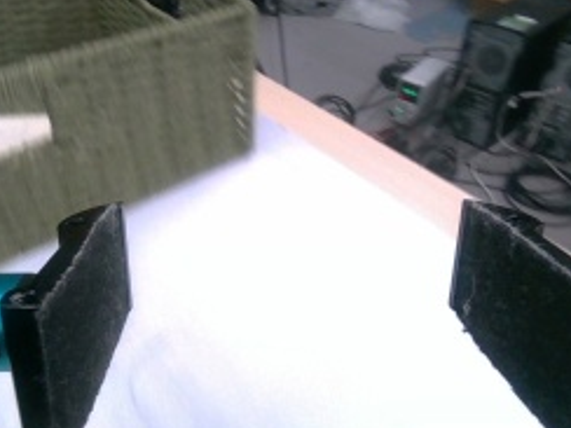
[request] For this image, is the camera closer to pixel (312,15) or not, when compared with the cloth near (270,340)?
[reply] No.
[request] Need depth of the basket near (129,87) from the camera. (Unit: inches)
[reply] 12.2 in.
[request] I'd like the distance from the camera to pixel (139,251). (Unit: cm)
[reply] 33.0 cm.
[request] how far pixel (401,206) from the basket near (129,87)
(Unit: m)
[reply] 0.208 m.
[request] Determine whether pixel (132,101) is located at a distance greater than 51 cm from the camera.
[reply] No.
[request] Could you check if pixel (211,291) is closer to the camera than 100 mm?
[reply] No.
